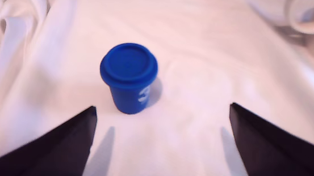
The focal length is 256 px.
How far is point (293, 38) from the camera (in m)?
0.229
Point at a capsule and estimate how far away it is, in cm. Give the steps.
Location: (129, 77)
Edge pixels: (109, 87), (157, 64)
Span in pixels = √((157 − 109)² + (87 − 64)²) = 53 px
Real span ≈ 2.9 cm
Distance = focal length × real span ÷ span in pixels = 256 × 2.9 ÷ 53 = 14.0 cm
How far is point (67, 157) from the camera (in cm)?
10.0
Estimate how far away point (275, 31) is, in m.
0.234
